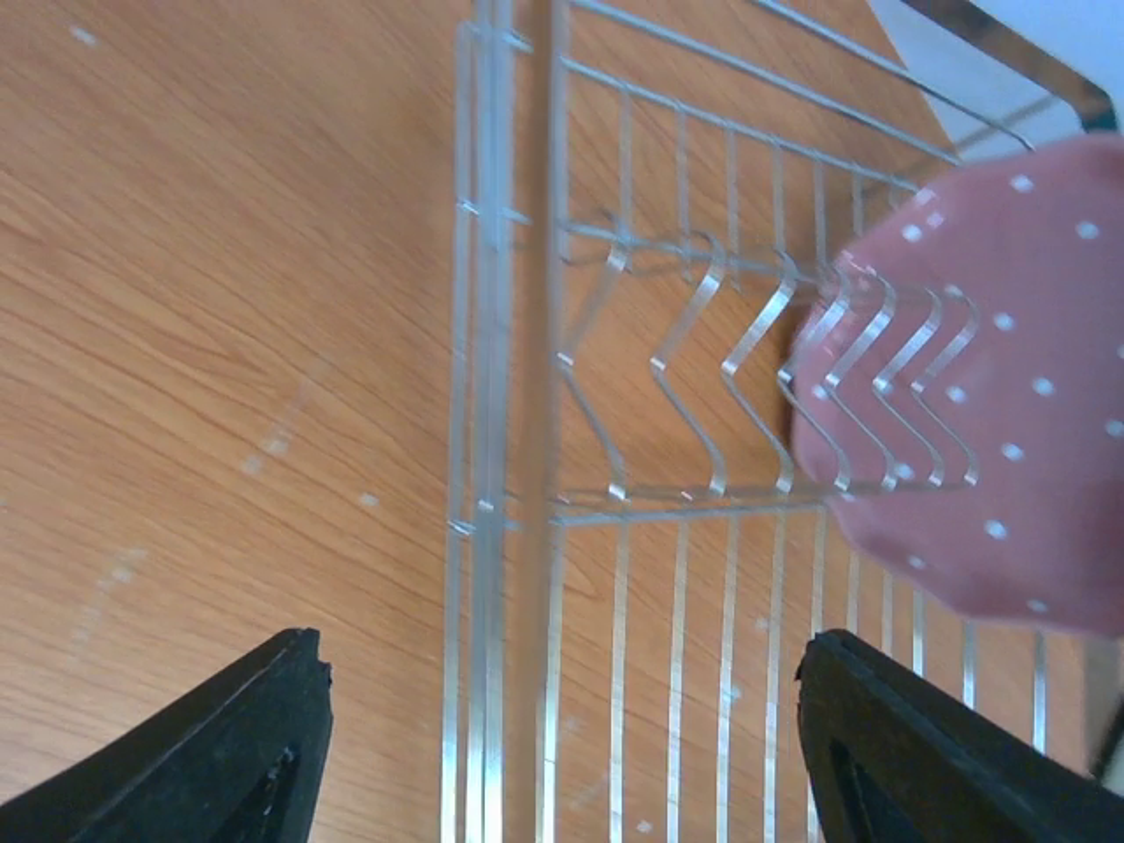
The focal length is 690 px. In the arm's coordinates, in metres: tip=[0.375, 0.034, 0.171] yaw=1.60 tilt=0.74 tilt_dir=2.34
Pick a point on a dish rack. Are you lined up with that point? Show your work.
Dish rack: at (626, 715)
Going straight down, the gripper lands at: (300, 549)
Offset right in the picture: about 0.138 m
Offset up in the picture: about -0.084 m
Picture right, in the arm's axes = (cos(yaw), sin(yaw)) = (cos(1.60), sin(1.60)) = (-0.029, 1.000)
Picture up, in the arm's axes = (-sin(yaw), cos(yaw)) = (-1.000, -0.029)
Move = offset right * picture right + offset up * picture up = 0.138 * (-0.029, 1.000) + (-0.084) * (-1.000, -0.029) = (0.080, 0.140) m
New position = tip + move = (0.375, 0.034) + (0.080, 0.140) = (0.455, 0.174) m
Length of the move = sqrt(0.080^2 + 0.140^2) = 0.161 m
Lined up (within 0.02 m)? 0.161 >= 0.02, so no
